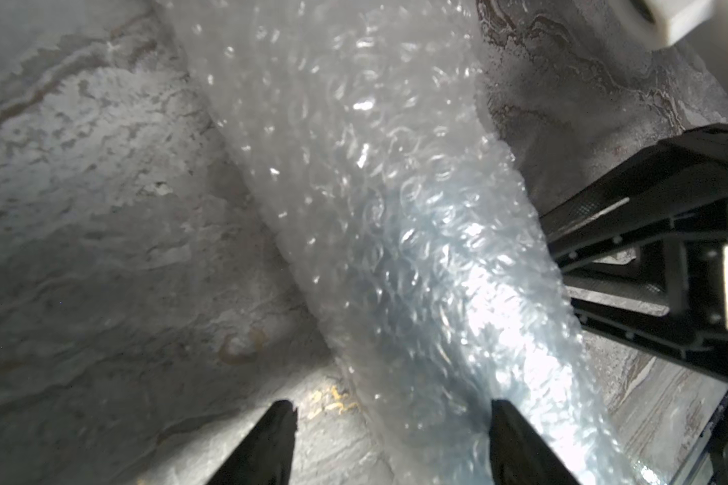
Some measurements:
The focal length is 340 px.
- fingertip approach offset of the bubble wrap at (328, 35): 3 cm
- end effector line-up move for the bubble wrap: 2 cm to the left and 9 cm up
